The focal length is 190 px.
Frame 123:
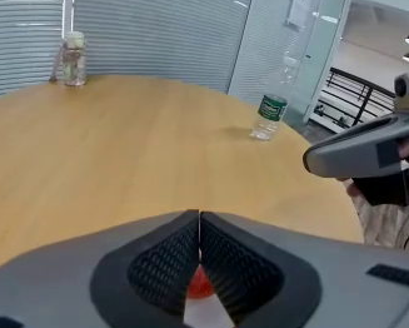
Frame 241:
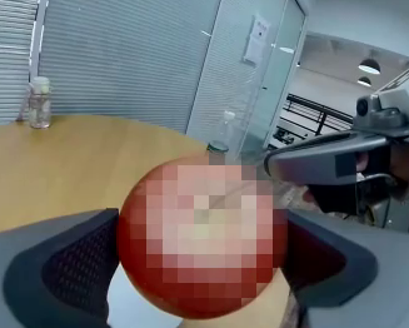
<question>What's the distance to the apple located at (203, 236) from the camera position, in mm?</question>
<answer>64 mm.</answer>
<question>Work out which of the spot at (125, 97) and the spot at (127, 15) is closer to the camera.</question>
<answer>The spot at (127, 15).</answer>
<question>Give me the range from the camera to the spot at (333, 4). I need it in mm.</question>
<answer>2074 mm.</answer>
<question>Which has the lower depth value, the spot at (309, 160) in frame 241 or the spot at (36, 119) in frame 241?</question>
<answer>The spot at (309, 160) in frame 241.</answer>
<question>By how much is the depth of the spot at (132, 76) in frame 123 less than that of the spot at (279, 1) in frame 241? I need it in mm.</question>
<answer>873 mm.</answer>
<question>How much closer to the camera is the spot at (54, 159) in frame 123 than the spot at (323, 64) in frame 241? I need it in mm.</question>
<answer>3436 mm.</answer>
